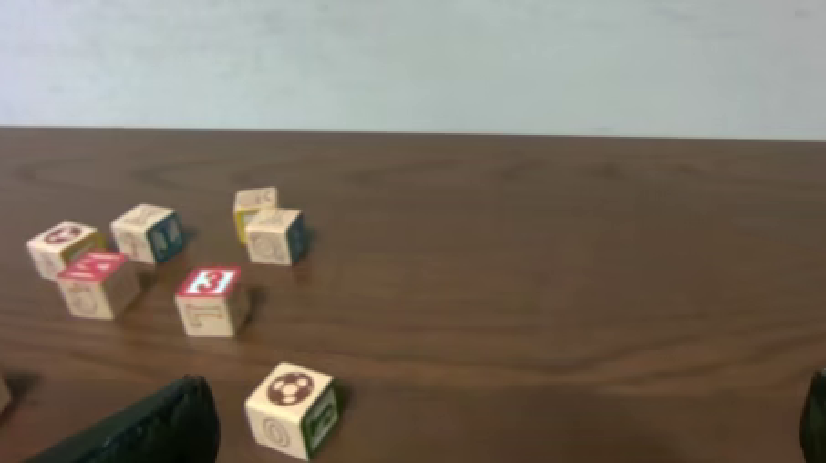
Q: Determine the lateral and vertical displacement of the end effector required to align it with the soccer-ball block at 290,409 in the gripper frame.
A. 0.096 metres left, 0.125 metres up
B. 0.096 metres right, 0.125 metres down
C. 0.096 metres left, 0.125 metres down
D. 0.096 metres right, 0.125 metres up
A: C
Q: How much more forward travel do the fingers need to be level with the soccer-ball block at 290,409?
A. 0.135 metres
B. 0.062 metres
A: A
